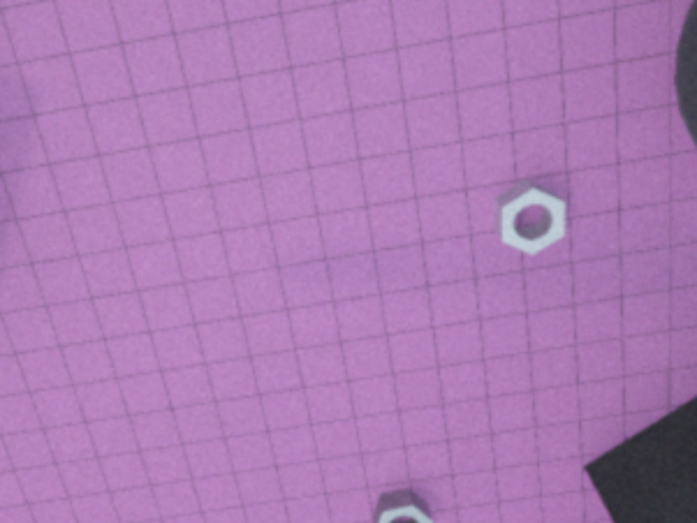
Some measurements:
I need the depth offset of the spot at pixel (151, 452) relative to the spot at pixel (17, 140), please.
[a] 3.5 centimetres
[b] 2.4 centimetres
[a] 3.5 centimetres
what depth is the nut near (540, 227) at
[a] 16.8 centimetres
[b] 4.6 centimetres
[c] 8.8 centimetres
[a] 16.8 centimetres
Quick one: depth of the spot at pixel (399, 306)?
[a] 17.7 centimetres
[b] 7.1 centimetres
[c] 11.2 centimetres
[a] 17.7 centimetres
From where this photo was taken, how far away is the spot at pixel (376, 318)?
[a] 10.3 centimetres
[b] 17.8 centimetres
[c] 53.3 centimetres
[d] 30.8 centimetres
[b] 17.8 centimetres
